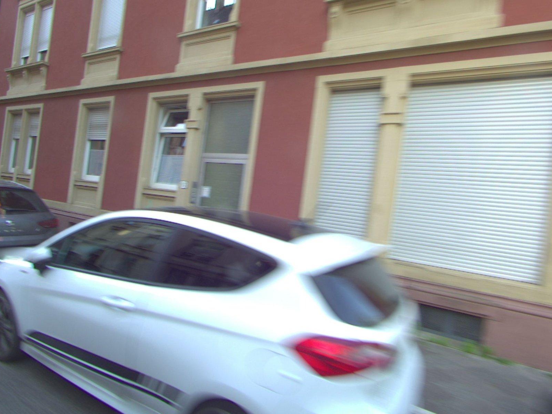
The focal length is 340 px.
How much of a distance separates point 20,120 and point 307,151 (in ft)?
35.3

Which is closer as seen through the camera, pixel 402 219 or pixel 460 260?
pixel 460 260

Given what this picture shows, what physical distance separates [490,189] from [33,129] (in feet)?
40.6

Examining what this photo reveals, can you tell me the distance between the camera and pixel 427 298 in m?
4.67

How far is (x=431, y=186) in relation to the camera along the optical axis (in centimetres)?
503

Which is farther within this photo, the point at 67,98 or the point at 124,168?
the point at 67,98

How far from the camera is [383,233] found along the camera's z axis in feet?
16.7

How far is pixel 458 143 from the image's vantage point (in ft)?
16.1

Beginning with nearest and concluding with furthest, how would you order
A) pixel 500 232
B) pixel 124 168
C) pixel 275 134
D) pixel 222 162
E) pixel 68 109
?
pixel 500 232 < pixel 275 134 < pixel 222 162 < pixel 124 168 < pixel 68 109

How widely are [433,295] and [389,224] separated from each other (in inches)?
43.6

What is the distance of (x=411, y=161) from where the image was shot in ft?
17.0

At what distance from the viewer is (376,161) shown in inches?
210

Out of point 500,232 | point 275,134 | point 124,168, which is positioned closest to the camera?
point 500,232

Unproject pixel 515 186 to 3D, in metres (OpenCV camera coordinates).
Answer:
(3.13, -0.25, 4.59)

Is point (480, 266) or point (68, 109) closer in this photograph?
point (480, 266)

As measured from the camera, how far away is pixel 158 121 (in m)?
7.91

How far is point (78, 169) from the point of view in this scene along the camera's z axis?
9.12 m

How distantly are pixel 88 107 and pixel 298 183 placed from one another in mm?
6736

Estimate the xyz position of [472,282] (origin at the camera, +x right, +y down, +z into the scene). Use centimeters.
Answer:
(255, 94, 450)

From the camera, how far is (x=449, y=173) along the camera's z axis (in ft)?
16.2

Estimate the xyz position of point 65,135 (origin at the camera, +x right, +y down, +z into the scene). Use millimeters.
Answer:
(-5947, -1939, 9451)

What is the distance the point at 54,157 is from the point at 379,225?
30.3 ft

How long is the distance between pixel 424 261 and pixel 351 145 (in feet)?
6.81
